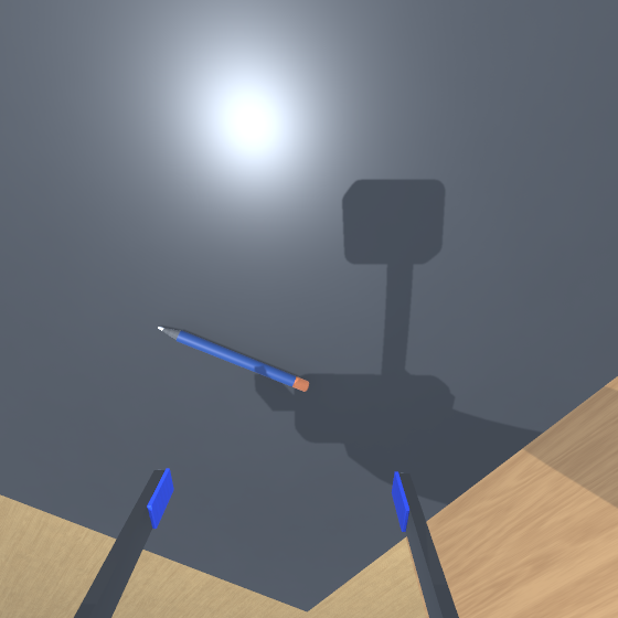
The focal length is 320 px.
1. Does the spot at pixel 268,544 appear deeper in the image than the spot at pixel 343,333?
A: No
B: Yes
B: Yes
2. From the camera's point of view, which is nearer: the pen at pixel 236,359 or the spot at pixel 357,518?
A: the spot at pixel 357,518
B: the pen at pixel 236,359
B: the pen at pixel 236,359
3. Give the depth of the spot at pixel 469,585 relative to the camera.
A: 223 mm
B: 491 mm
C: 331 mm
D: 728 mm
B: 491 mm
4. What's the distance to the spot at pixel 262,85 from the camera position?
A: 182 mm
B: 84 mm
A: 182 mm
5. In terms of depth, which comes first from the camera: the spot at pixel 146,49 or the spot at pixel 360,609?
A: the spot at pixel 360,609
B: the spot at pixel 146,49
B: the spot at pixel 146,49
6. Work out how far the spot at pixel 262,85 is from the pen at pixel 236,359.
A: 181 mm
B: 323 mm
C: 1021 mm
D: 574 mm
A: 181 mm
